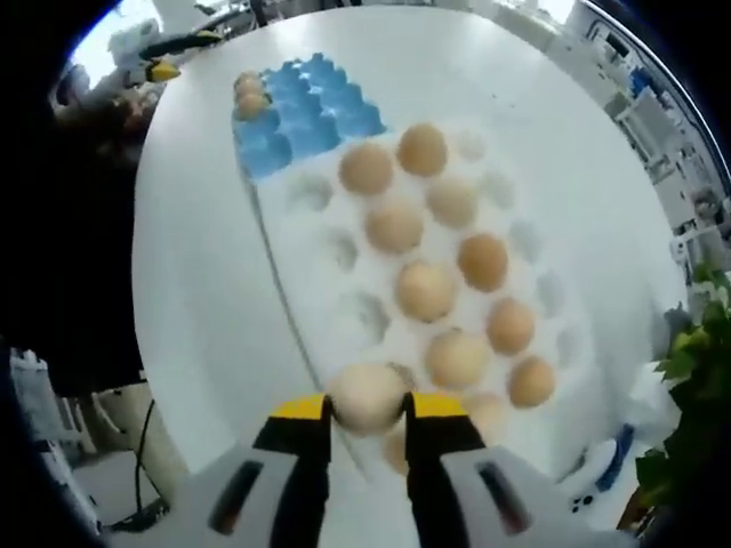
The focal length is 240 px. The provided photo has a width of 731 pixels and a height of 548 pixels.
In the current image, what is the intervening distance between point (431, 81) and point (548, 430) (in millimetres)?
453

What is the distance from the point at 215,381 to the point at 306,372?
9.7 cm

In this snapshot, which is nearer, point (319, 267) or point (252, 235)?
point (319, 267)

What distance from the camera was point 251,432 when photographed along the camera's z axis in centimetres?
17.0

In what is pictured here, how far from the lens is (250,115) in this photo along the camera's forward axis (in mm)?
190

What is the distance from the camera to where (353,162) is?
0.171 meters

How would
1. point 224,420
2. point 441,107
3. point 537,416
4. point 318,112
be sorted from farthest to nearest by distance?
point 441,107, point 318,112, point 224,420, point 537,416

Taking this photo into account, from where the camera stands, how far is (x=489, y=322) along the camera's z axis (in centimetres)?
15.3

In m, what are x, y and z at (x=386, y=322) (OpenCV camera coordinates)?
(0.012, 0.027, 0.157)

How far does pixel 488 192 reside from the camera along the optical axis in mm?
178

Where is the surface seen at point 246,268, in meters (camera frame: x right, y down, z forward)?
(-0.112, -0.011, 0.198)

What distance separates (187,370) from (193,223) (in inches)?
6.25

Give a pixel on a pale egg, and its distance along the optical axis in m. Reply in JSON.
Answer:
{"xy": [366, 396], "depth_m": 0.100}

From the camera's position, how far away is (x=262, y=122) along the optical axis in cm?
20.2

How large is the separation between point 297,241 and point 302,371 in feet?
0.342

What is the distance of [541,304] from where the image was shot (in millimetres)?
160

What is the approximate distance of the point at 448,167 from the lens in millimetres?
180
